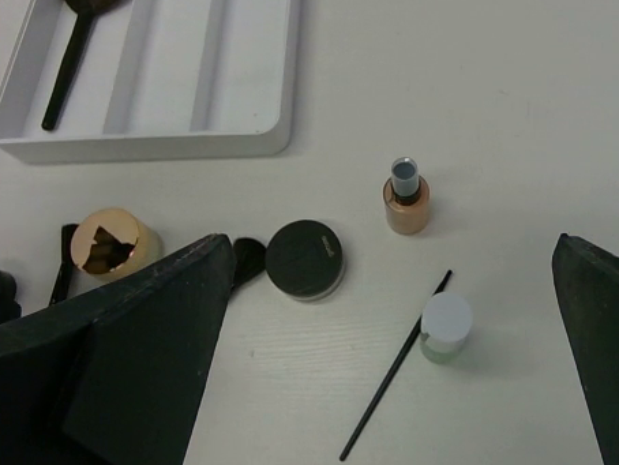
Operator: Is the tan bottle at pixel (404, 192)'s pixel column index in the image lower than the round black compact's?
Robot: no
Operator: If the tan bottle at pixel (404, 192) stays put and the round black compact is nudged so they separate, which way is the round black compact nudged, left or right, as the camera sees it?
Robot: left
